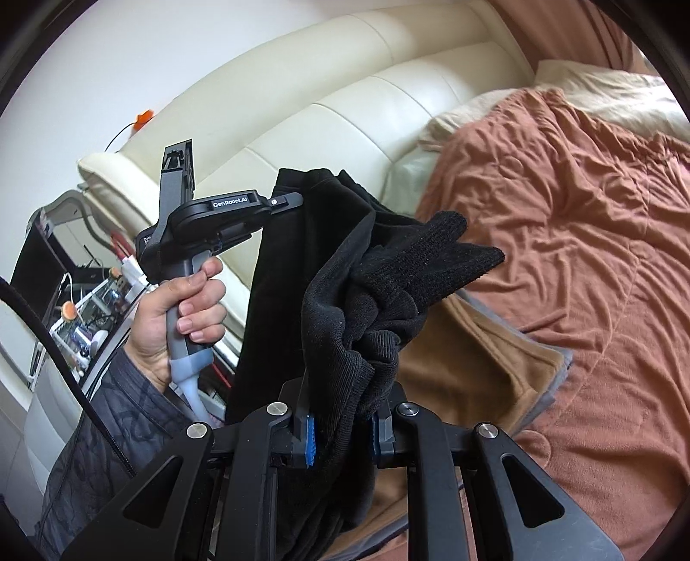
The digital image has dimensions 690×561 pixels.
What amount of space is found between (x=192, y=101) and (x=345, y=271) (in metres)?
0.84

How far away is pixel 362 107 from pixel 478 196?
529mm

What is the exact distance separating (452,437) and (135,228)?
70.3 centimetres

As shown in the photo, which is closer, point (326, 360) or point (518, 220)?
point (326, 360)

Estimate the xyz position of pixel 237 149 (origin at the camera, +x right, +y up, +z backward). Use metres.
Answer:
(-0.292, 0.393, -0.643)

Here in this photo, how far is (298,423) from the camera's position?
2.98 inches

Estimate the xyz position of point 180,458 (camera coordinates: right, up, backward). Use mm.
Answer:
(-44, -44, -55)

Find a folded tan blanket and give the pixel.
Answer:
(483, 367)

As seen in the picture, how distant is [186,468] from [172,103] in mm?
919

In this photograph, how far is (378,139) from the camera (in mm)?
719

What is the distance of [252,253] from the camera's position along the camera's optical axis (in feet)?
2.14

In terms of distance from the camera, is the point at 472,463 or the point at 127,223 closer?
the point at 472,463

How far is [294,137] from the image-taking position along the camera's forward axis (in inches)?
25.78

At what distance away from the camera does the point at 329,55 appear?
628mm

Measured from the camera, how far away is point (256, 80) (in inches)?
23.40

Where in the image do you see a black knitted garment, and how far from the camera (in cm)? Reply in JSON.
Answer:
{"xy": [379, 276], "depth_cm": 9.3}

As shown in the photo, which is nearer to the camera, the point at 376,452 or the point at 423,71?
the point at 376,452

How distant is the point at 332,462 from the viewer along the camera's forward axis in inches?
3.26

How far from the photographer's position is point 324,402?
82 mm
